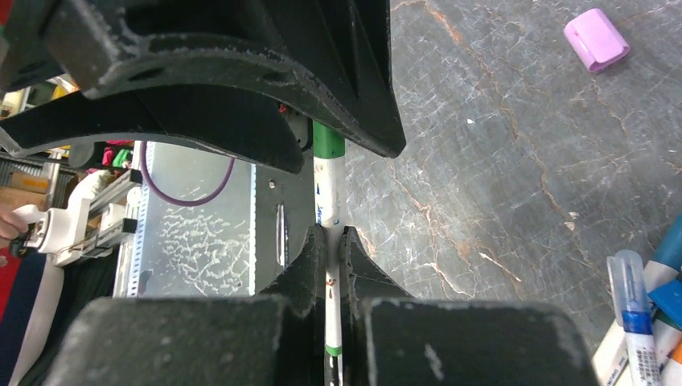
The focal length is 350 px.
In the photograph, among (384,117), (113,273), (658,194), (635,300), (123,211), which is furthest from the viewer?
(113,273)

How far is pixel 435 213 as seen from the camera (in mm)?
291

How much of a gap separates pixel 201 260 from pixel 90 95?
1.593ft

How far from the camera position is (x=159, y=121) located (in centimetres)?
13.3

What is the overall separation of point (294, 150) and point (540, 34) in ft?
0.723

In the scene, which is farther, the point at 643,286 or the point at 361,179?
the point at 361,179

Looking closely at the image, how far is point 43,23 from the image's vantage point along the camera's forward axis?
0.060m

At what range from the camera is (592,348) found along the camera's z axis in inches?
8.15

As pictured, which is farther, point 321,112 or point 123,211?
point 123,211

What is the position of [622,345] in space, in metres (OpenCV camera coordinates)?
(0.157, 0.084, 0.191)

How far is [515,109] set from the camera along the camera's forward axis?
0.875 feet

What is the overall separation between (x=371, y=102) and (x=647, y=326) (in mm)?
185

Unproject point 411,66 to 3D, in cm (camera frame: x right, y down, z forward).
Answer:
(7.1, -12.6, 34.1)

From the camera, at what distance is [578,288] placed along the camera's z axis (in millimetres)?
217

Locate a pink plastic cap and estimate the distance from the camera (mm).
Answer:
(596, 39), 226 mm

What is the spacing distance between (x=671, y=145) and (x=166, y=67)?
26.8 cm

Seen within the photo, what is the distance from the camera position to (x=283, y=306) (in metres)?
0.037

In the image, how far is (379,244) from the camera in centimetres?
32.0
